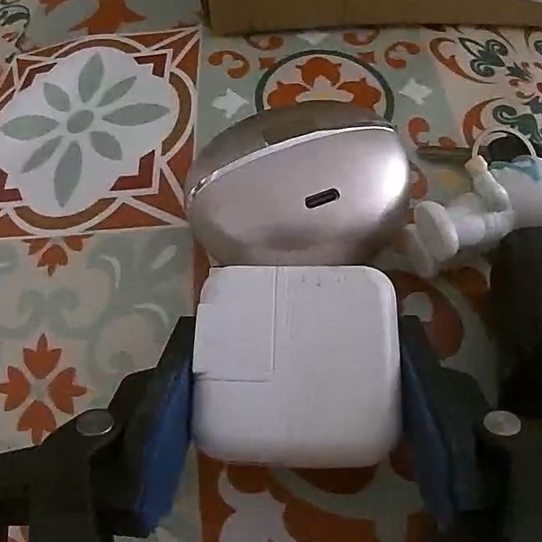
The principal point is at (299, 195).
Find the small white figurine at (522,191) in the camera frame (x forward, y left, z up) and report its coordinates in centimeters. (12.4, -6.0, 0.3)
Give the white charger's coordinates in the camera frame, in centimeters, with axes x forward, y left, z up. (9.9, 0.0, -2.9)
